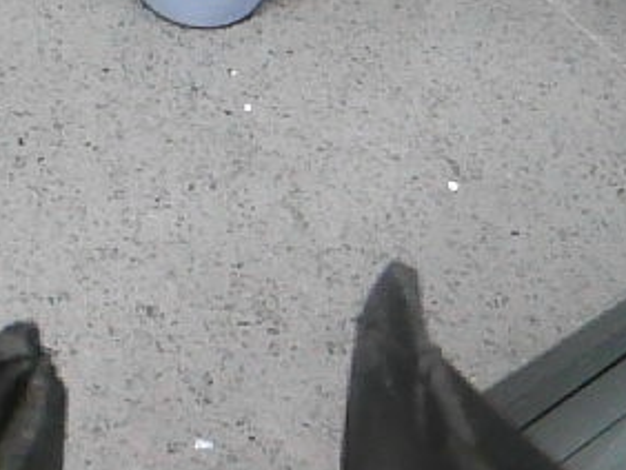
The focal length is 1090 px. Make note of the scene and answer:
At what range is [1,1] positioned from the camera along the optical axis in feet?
1.36

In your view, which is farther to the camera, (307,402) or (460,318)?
(460,318)

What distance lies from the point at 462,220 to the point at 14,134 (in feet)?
0.53

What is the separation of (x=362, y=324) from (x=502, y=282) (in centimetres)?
25.5

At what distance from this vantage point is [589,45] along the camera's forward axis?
0.46 m

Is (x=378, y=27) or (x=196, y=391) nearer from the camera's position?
(x=196, y=391)

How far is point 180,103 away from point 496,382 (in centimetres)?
15.0

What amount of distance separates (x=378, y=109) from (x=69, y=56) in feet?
0.39

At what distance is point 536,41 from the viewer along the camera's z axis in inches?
17.97

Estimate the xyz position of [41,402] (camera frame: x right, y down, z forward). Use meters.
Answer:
(-0.027, 0.016, 0.106)

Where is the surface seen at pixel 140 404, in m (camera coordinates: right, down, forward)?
(-0.051, 0.051, 0.327)

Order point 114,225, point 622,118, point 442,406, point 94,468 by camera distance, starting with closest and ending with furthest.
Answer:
point 442,406
point 94,468
point 114,225
point 622,118

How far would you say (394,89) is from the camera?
1.391 ft

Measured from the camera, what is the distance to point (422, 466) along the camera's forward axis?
0.337 feet

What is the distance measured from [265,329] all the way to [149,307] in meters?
0.04

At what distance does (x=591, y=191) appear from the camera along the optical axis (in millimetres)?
412

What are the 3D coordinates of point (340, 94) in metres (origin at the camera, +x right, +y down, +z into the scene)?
(0.011, -0.054, 0.418)

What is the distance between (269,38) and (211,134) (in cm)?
5.8

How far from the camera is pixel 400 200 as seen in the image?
1.285 feet

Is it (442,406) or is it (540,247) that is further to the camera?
(540,247)

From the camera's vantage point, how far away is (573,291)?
0.38 meters

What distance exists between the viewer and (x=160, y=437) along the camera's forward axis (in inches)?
12.67

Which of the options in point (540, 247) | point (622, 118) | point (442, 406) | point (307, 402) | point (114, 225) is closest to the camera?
point (442, 406)
